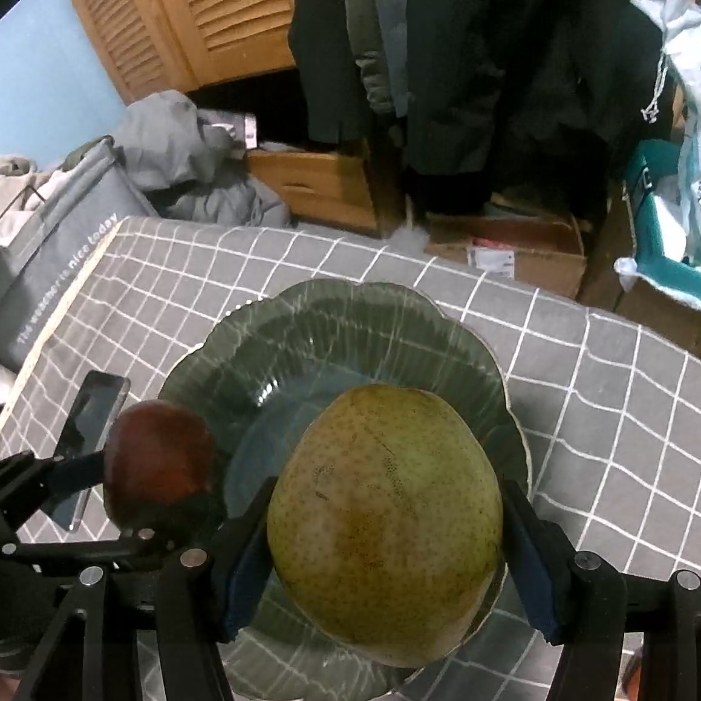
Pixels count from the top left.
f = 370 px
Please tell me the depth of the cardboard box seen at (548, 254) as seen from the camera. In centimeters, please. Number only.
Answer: 51.7
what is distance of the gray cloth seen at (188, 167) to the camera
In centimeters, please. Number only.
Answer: 54.1
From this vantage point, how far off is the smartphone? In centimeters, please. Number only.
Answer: 28.2
